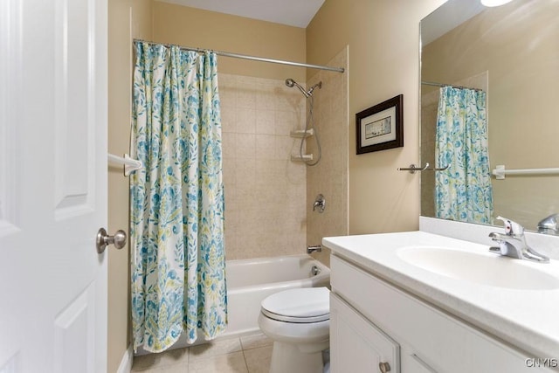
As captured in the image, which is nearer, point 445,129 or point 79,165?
point 79,165

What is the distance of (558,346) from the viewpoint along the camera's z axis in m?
0.35

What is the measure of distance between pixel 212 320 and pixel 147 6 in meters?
2.25

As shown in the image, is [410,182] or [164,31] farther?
[164,31]

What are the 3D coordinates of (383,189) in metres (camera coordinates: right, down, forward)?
(0.61, 0.02, 1.44)

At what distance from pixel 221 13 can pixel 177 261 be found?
7.14ft

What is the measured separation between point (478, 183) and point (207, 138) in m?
1.43

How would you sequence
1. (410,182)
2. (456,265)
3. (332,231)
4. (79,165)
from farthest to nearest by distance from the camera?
(332,231) → (410,182) → (456,265) → (79,165)

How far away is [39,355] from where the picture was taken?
0.36m

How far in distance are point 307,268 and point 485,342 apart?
6.30 ft

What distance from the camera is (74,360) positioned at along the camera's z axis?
1.58ft

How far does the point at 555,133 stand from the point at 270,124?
195cm

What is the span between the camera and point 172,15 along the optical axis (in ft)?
6.96

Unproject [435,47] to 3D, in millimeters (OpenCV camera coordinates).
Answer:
(720, -642, 1133)

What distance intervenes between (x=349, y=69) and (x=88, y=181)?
1.74 metres

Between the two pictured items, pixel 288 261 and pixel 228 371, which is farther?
pixel 288 261

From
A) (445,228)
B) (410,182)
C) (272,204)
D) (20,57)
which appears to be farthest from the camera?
(272,204)

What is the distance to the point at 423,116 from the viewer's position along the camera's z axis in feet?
3.89

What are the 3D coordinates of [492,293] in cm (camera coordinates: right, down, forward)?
(43, 22, 49)

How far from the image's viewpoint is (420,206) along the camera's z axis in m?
1.20

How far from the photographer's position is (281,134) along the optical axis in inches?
96.0

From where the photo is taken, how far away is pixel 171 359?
1524 mm

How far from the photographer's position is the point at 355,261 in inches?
32.2
